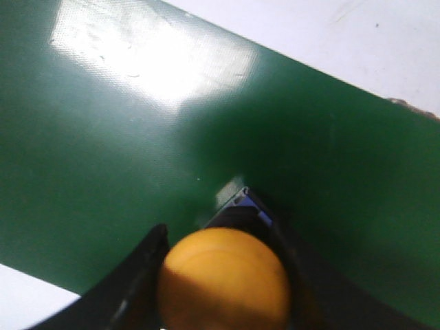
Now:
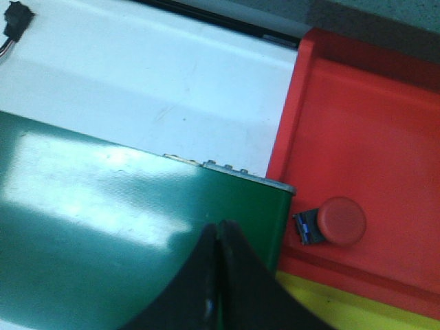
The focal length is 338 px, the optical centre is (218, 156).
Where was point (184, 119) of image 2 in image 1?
[377, 25]
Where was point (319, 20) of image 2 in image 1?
out of view
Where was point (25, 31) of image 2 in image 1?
out of view
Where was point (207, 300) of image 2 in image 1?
on the gripper
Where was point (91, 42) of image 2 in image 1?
out of view
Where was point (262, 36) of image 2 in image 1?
out of view
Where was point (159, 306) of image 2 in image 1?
on the gripper
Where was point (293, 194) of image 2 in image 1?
out of view
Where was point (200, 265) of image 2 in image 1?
on the gripper
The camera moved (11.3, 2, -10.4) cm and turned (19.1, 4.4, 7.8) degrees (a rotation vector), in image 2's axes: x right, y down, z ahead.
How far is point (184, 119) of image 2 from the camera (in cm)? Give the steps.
Match in image 1: (377, 25)
Lens distortion: small
Corrected for the turn = (377, 25) rotated by (-19.1, -4.4, -7.8) degrees = (326, 129)
Disparity in x = 326 - 184 = 142 px
Pixels from centre = 326 - 218 = 108 px
Depth = (focal length · move right - pixels from centre · move ahead) / disparity = (338 · 11.3 - 108 · (-10.4)) / 142 = (3819.4 - (-1123.2)) / 142 = 4942.6 / 142 = 34.8 cm
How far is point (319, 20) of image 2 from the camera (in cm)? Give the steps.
Match in image 1: out of view, so can't triangulate
Estimated depth ≈ 31.4 cm
